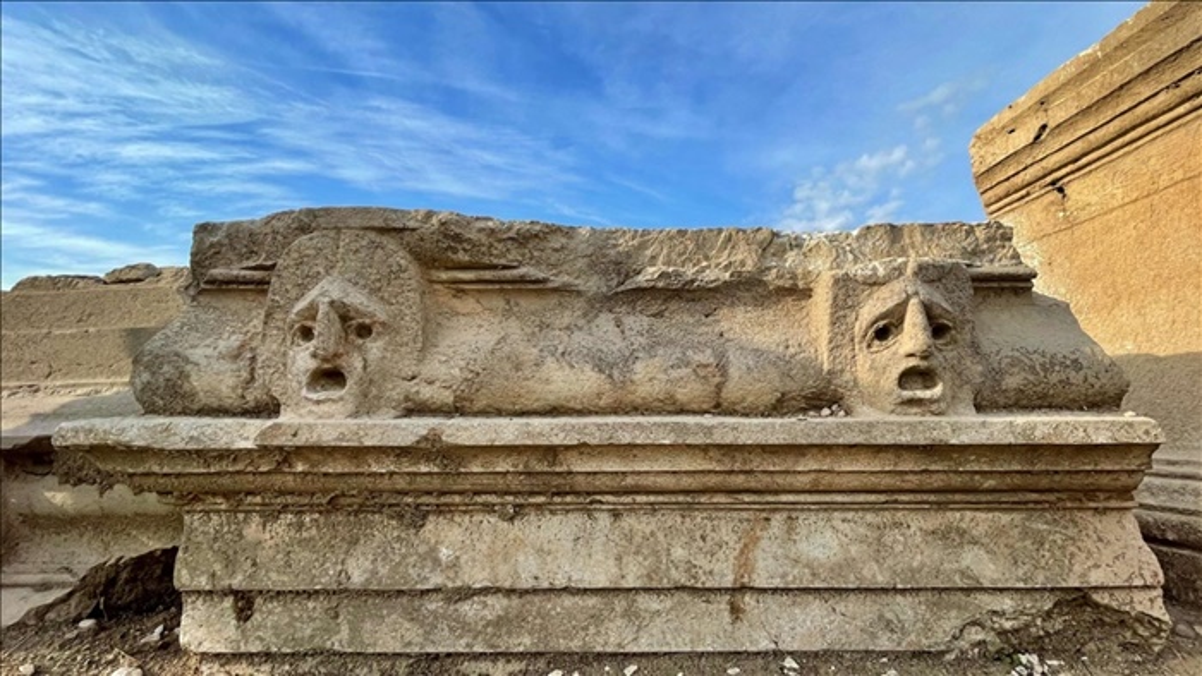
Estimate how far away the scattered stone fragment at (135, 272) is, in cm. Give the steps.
Edges: (103, 279), (160, 268)
Real size ~ 30.3 cm
Size in pixels = sqrt((160 - 103)**2 + (279 - 268)**2) = 58 px
Focal length ~ 590 px
Depth = focal length * real size / size in pixels = 590 * 30.3 / 58 = 308.2 cm
